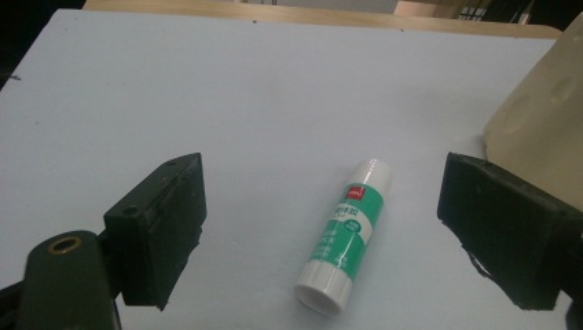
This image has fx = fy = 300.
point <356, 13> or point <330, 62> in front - point <330, 62>
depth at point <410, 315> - 155mm
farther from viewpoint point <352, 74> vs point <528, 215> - point <352, 74>
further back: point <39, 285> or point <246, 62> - point <246, 62>
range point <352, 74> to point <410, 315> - 229mm
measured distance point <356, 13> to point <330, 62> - 217mm
